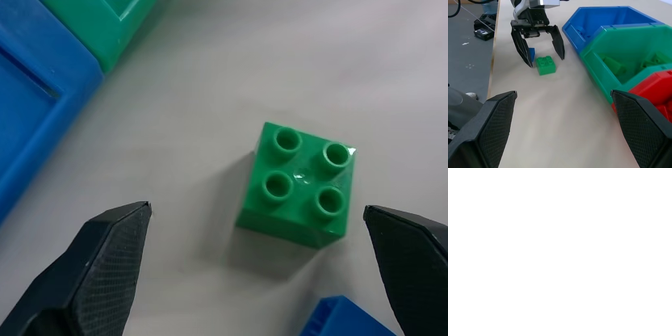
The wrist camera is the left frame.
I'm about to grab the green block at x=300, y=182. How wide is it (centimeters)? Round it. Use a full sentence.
The span of the green block at x=300, y=182 from edge to edge is 3 centimeters.

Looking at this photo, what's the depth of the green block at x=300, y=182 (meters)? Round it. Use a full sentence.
The green block at x=300, y=182 has a depth from the camera of 0.10 meters.

